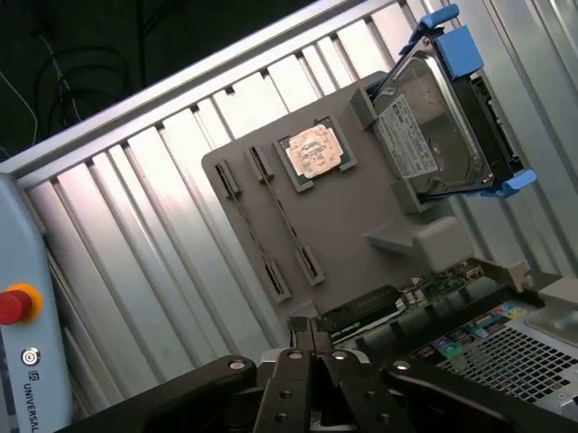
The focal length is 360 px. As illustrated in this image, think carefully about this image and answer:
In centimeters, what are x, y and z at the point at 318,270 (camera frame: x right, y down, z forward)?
(2.9, 4.6, 33.7)

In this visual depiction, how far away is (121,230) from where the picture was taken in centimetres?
36.0

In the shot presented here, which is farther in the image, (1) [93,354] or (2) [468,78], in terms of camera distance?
(1) [93,354]

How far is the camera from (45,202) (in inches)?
14.03

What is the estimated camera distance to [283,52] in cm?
36.0

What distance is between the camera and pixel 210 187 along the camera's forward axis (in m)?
0.358

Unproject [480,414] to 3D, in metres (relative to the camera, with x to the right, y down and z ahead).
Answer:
(0.045, 0.045, 0.082)

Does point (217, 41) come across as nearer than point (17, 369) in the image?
No

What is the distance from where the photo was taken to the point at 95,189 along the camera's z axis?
0.357 metres

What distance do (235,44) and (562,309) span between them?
0.386 metres

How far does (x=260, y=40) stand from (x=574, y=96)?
332 mm

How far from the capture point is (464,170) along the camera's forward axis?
9.00 inches

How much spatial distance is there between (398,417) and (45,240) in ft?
1.283

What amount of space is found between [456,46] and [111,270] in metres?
0.351

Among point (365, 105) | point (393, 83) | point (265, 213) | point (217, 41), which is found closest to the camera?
point (393, 83)

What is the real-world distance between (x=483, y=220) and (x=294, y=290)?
8.23 inches

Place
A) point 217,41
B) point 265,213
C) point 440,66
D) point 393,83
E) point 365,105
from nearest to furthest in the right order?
point 440,66 < point 393,83 < point 365,105 < point 265,213 < point 217,41

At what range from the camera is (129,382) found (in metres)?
0.361

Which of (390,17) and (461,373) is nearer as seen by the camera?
(461,373)

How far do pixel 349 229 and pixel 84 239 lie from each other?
0.270 metres

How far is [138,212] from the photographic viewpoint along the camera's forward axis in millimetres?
359

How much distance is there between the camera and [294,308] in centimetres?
35.4

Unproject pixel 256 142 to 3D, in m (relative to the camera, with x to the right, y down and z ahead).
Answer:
(-0.031, -0.077, 0.353)
